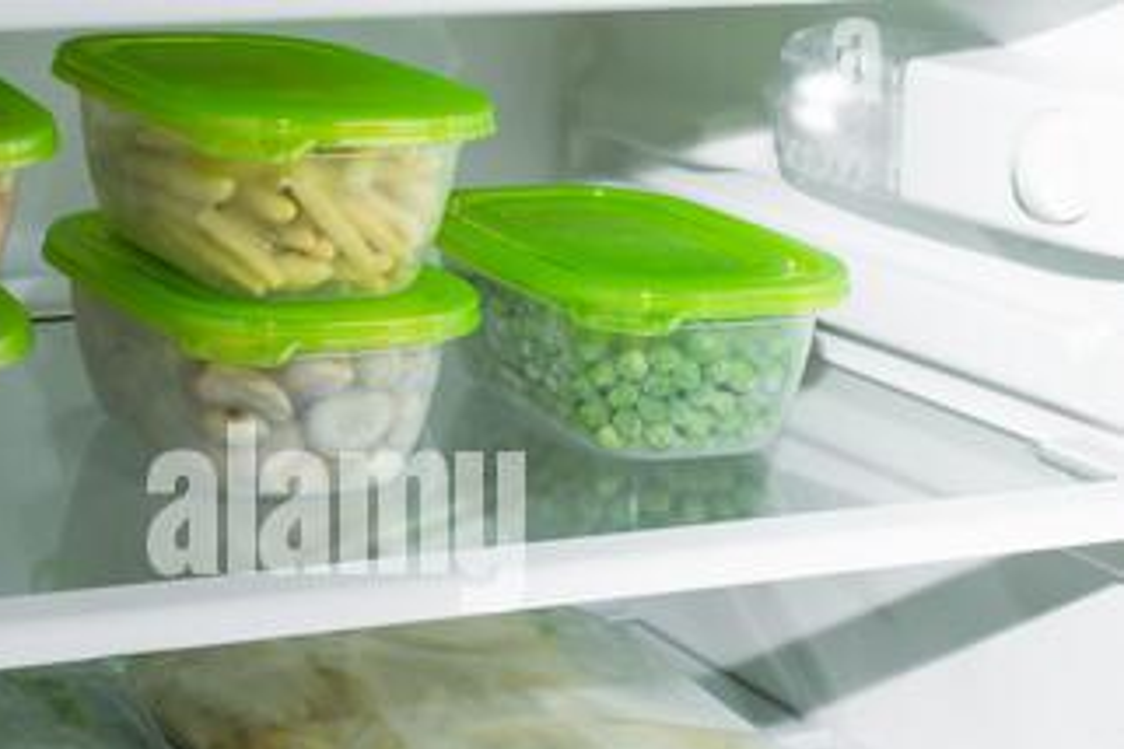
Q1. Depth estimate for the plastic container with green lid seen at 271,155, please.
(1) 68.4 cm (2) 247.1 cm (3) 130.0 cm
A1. 3

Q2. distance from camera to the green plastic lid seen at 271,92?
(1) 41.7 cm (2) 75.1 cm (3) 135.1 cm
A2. 3

